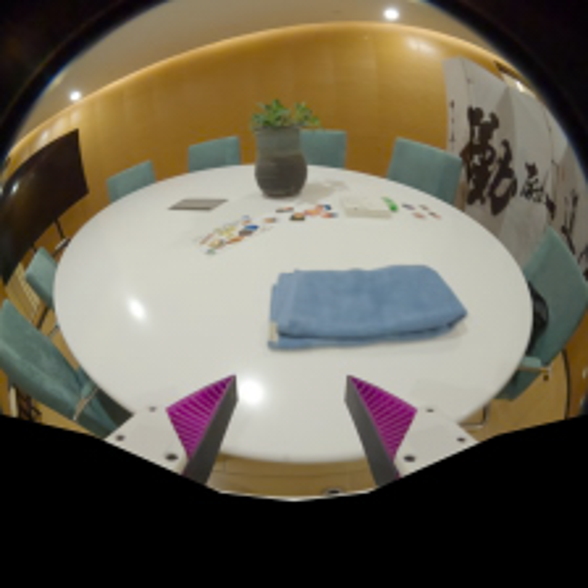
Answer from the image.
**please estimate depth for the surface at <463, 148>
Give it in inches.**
Close to 37.2 in.

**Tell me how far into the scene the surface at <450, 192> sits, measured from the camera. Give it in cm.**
About 102.8 cm from the camera.

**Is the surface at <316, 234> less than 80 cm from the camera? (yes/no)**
yes

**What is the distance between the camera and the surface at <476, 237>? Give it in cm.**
The surface at <476, 237> sits about 59.1 cm away.

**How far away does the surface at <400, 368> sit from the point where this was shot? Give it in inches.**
I'd estimate 12.0 in.

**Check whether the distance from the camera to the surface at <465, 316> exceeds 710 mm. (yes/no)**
no

